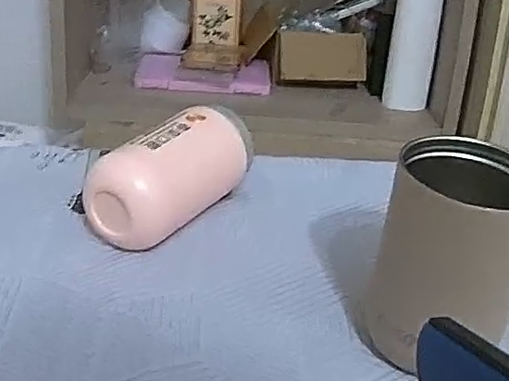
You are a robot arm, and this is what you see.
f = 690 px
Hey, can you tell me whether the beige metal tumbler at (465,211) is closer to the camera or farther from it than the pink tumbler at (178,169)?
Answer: closer
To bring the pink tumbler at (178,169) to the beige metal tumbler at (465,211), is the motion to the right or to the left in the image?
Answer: right
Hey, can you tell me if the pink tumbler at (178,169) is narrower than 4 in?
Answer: yes
